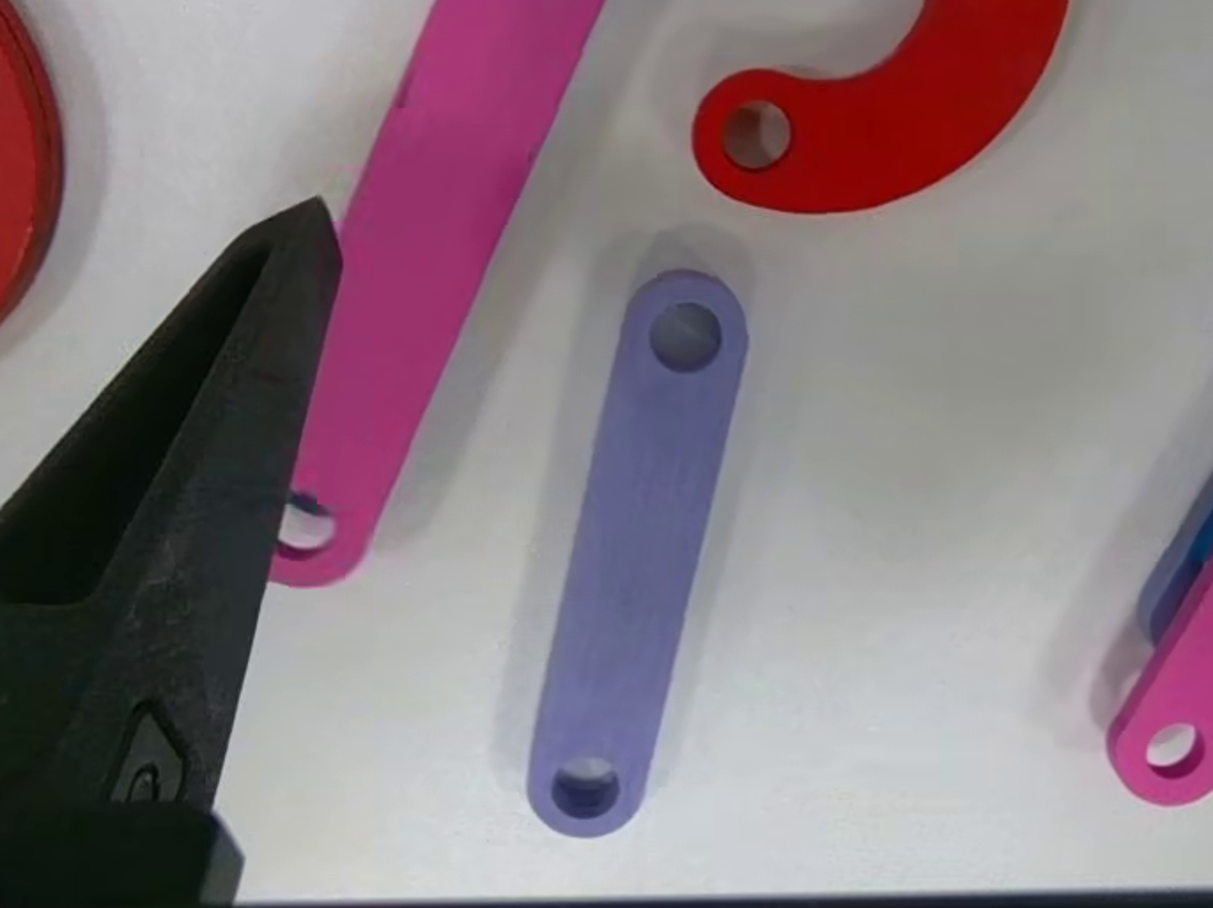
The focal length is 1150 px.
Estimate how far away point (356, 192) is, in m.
0.148
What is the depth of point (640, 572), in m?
0.165
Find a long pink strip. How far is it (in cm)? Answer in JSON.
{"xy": [493, 100], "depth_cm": 14.7}
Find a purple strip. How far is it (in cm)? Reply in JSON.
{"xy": [638, 549], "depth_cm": 16.5}
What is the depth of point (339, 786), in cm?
17.3
